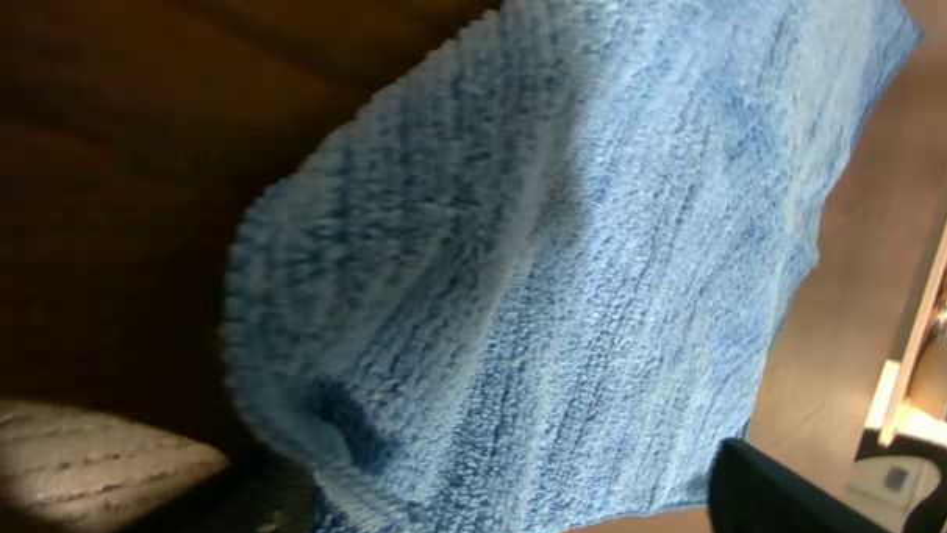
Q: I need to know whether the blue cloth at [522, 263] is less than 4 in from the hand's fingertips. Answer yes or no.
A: Yes
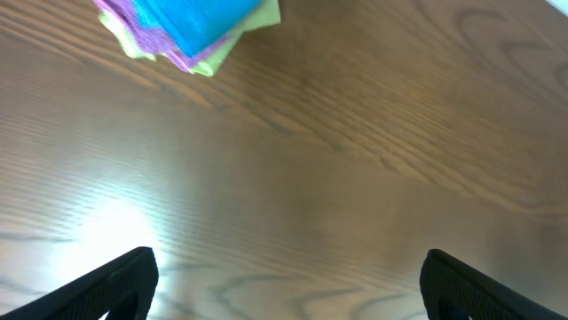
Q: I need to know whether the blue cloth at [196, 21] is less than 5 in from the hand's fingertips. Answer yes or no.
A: No
